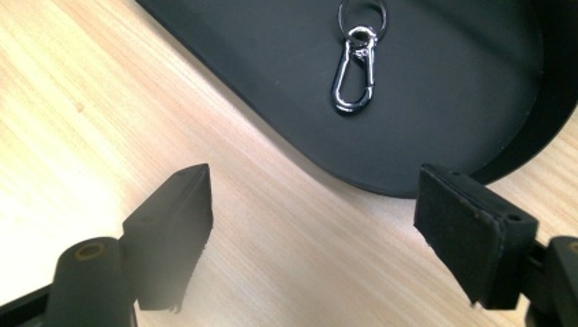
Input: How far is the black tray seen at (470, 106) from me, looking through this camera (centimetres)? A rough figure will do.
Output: It's roughly 16 cm from the lens.
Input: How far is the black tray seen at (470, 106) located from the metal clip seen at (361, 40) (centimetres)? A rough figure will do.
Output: roughly 7 cm
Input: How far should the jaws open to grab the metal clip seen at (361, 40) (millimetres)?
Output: I'd estimate 19 mm.
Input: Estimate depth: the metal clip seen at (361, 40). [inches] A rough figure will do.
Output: I'd estimate 7 in.
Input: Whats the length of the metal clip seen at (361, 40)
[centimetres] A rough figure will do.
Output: Roughly 5 cm.
